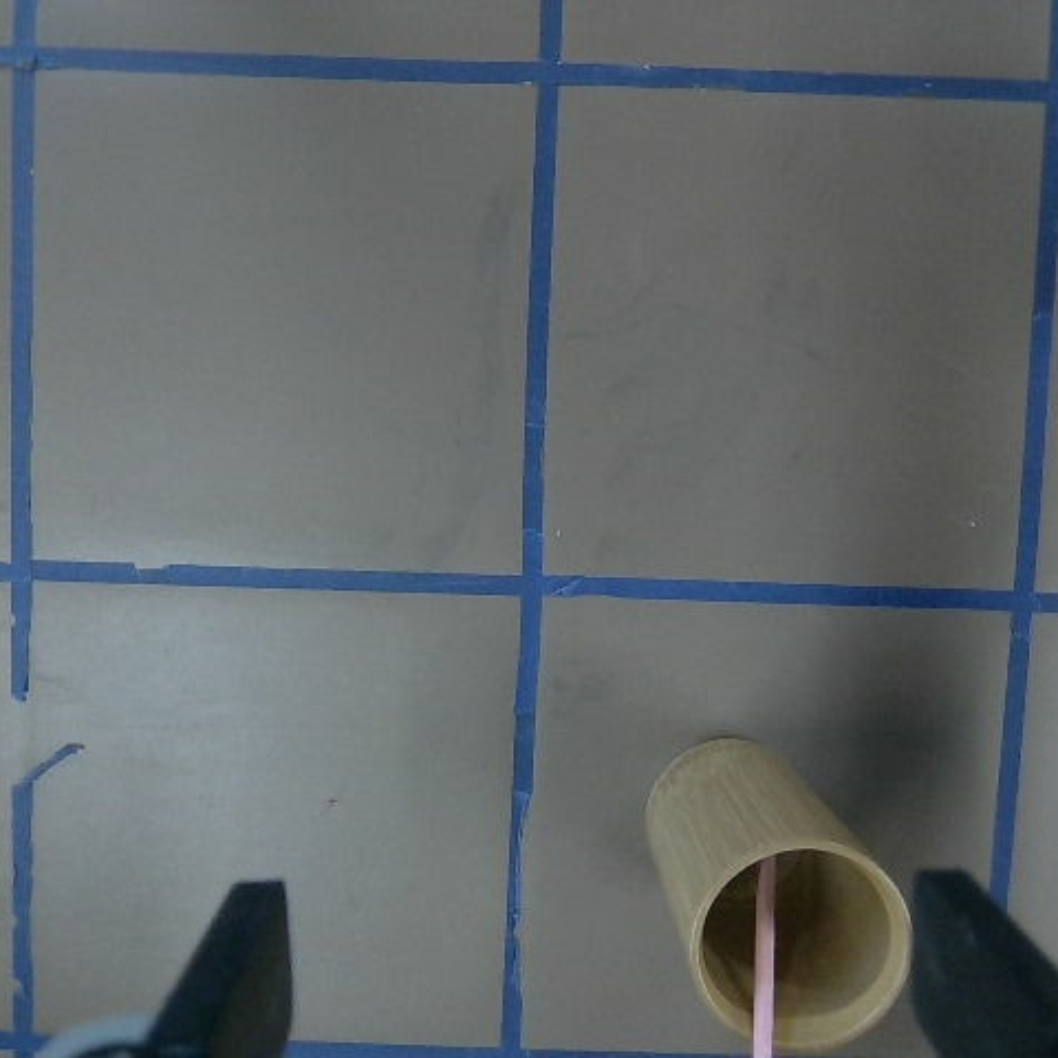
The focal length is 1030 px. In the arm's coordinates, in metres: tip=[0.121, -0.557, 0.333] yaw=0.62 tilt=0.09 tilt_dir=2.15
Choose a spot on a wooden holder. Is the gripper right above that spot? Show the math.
Wooden holder: at (726, 810)
Going straight down, the gripper lands at: (543, 634)
Gap right in the image ≈ 0.071 m
Gap up in the image ≈ -0.063 m
Image right, in the arm's axes = (cos(yaw), sin(yaw)) = (cos(0.62), sin(0.62)) = (0.814, 0.581)
Image up, in the arm's axes = (-sin(yaw), cos(yaw)) = (-0.581, 0.814)
Move = gap right × image right + gap up × image up = 0.071 × (0.814, 0.581) + (-0.063) × (-0.581, 0.814) = (0.094, -0.010) m
New position = tip + move = (0.121, -0.557) + (0.094, -0.010) = (0.215, -0.567) m
Length of the move = √(0.094² + (-0.010)²) = 0.095 m
Lined up (within 0.02 m)? 0.095 ≥ 0.02, so no
